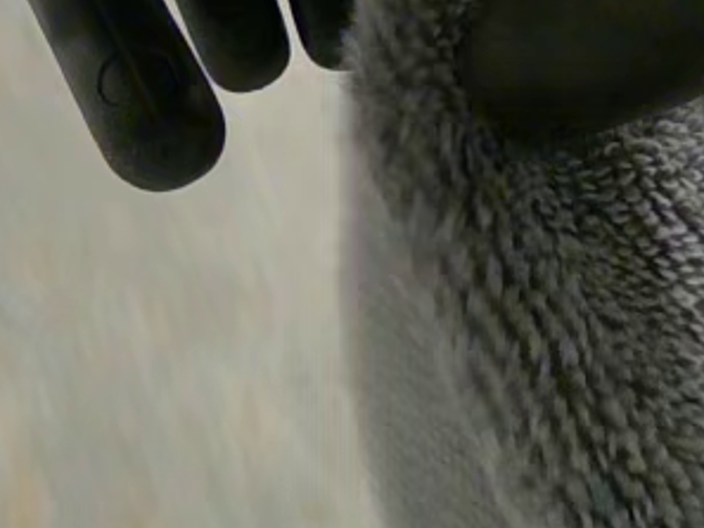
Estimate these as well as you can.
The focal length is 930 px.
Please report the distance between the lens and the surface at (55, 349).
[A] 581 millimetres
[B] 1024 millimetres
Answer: A
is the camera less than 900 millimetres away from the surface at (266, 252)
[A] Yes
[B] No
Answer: A
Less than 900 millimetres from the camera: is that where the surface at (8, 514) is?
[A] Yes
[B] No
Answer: A
